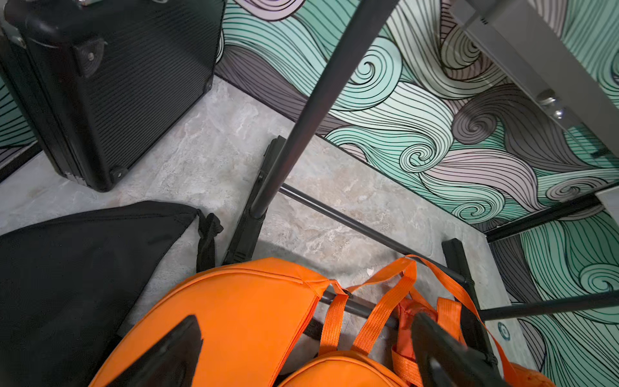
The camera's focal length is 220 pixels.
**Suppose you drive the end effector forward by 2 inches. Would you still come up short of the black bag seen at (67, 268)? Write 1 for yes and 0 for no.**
1

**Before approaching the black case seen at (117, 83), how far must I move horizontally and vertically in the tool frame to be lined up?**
7.3 inches left and 3.4 inches up

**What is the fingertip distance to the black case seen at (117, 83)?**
10.7 inches

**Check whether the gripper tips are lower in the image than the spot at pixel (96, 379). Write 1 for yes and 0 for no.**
0

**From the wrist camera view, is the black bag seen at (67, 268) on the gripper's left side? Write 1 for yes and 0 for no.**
1

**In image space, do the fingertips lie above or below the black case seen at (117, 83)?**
below

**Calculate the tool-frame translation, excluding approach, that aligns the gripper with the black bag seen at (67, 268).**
10.3 inches left and 3.3 inches down

